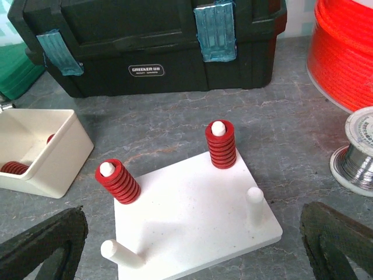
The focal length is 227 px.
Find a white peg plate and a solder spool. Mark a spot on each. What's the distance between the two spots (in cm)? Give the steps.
White peg plate: at (198, 216), depth ≈ 23.0 cm
Solder spool: at (358, 158), depth ≈ 20.7 cm
Difference across the image ≈ 15.9 cm
Depth difference = 23.0 - 20.7 = 2.3 cm
Straight-line distance = √(difference across the image² + depth difference²) = √(15.9² + 2.3²) = 16.1 cm
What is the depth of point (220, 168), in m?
0.258
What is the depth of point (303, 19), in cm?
42.4
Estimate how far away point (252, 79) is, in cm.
33.5
